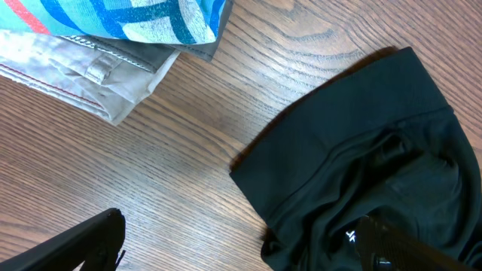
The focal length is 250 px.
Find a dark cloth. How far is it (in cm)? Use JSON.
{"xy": [365, 153], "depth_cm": 21.3}
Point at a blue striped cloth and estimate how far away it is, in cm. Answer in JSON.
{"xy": [173, 22], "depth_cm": 11.4}
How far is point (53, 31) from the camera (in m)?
0.123
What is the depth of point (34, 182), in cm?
20.9
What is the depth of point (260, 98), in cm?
21.1
